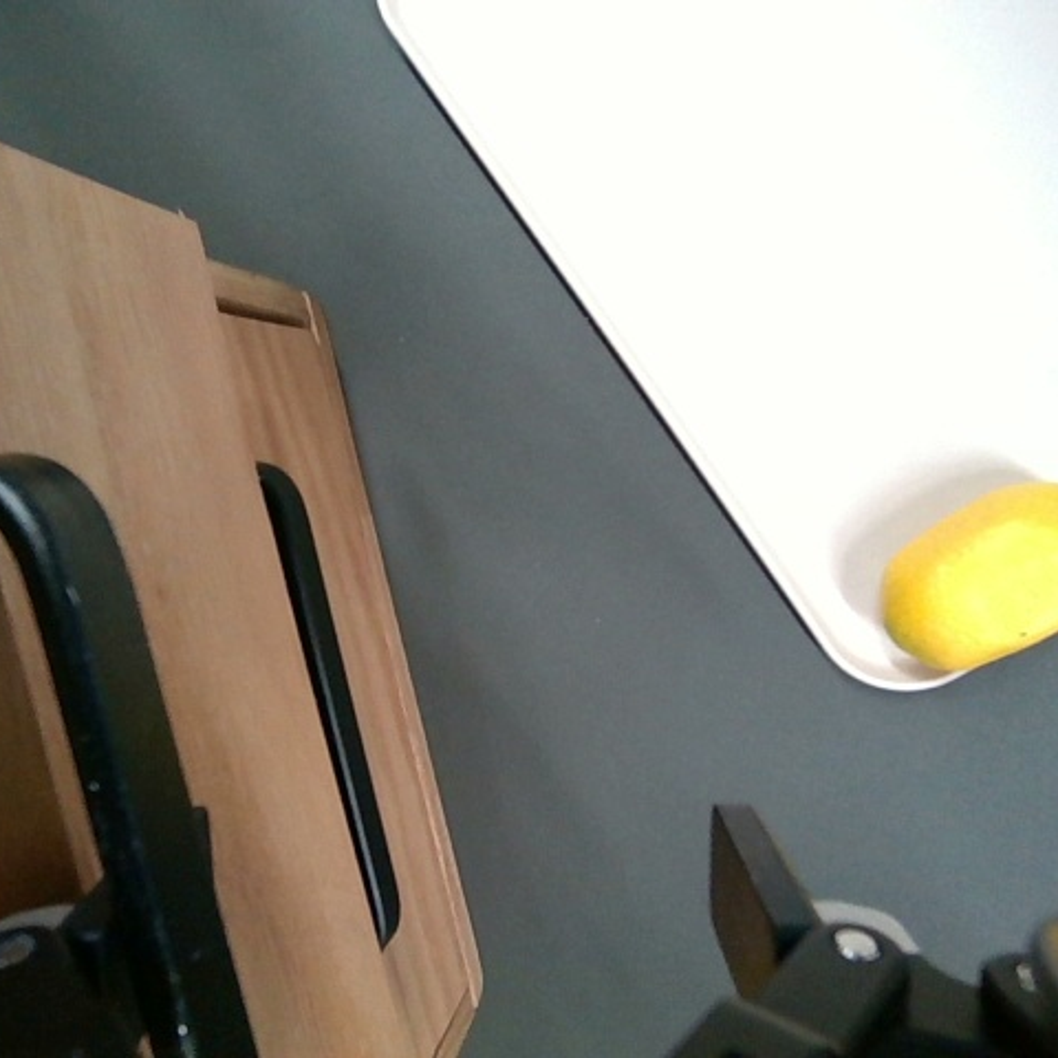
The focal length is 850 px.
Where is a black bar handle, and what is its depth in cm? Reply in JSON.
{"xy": [51, 523], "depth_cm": 10.5}
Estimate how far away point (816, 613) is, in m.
0.35
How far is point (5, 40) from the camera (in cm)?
41.3
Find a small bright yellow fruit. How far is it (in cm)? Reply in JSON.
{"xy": [1012, 567], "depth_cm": 28.7}
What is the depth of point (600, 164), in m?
0.35
